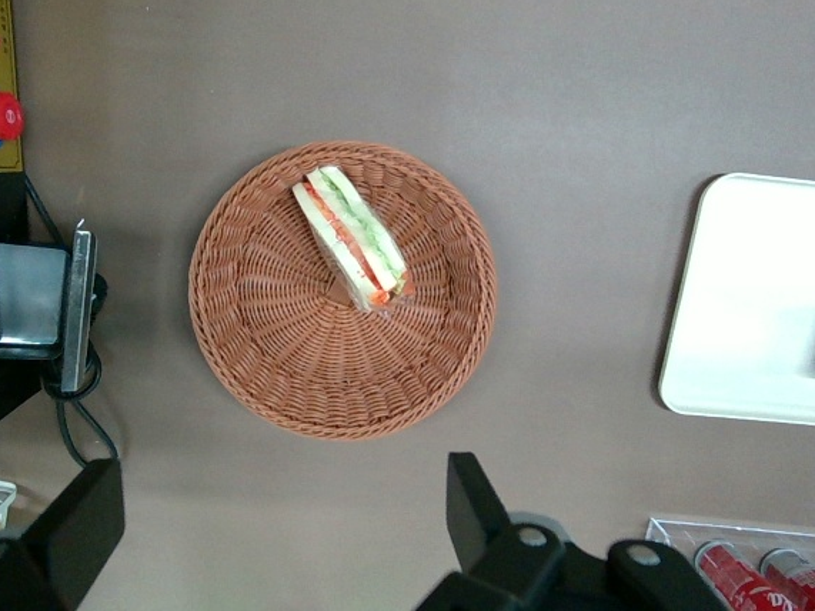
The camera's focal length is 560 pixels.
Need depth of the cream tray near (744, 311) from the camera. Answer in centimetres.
59.6 cm

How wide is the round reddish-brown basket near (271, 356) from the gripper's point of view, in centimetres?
29.0 cm

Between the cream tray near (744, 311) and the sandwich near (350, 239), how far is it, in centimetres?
44.9 cm

